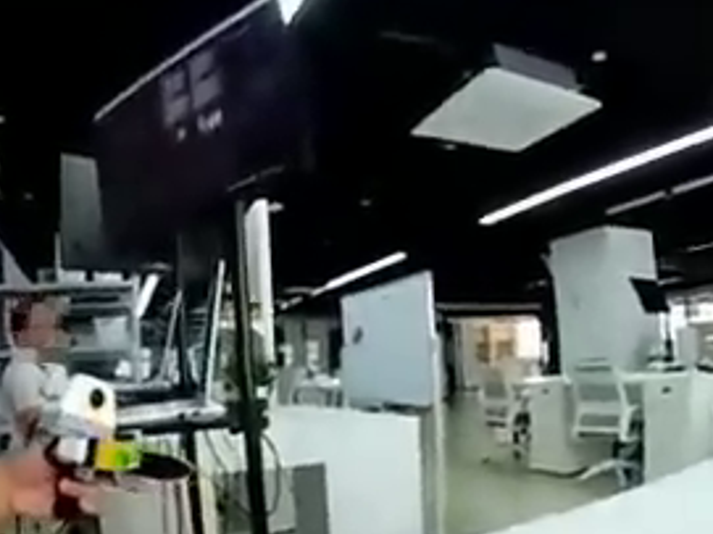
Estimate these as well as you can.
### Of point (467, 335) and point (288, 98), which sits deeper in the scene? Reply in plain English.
Point (467, 335) is further away.

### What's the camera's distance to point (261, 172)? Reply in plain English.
Roughly 3.0 feet.

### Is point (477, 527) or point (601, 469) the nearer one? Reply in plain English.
Point (477, 527) is nearer the lens.

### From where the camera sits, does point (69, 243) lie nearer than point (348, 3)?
yes

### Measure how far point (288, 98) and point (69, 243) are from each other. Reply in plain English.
I get 2.7 feet.

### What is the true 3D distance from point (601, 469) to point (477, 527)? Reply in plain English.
It comes to 4.2 feet.

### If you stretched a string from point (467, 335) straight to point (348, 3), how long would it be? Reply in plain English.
Somewhere around 12.2 feet.

